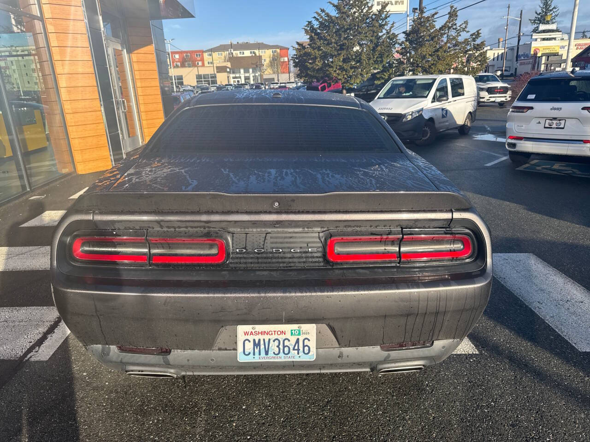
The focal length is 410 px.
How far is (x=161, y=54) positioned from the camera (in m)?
13.5

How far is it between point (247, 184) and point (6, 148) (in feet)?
24.2

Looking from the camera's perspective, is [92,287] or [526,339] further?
[526,339]

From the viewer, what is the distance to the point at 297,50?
26.1 metres

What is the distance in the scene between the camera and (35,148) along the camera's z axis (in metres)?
8.05

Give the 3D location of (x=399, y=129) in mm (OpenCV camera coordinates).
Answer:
(2772, -2441, 10891)

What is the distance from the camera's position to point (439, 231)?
2.00 meters

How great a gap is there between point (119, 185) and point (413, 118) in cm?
995

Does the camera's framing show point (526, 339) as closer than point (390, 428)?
No

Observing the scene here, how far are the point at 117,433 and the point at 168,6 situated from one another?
13006mm

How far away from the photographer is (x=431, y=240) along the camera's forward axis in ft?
6.53

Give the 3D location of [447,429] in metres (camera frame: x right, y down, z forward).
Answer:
(0.81, 1.11, 2.19)

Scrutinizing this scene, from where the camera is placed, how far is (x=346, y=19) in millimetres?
23781

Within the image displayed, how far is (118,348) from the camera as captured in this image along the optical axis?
201cm

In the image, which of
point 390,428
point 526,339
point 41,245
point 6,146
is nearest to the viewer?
point 390,428

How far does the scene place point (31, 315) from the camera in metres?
3.44

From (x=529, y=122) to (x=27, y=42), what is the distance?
9.66 metres

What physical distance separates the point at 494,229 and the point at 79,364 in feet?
15.6

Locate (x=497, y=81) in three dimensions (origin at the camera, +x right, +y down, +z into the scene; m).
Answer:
(11.67, -8.08, 23.69)

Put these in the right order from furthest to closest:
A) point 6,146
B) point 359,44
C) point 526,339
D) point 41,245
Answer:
point 359,44, point 6,146, point 41,245, point 526,339

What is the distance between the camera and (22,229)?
5.59 m

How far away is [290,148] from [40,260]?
11.1 ft
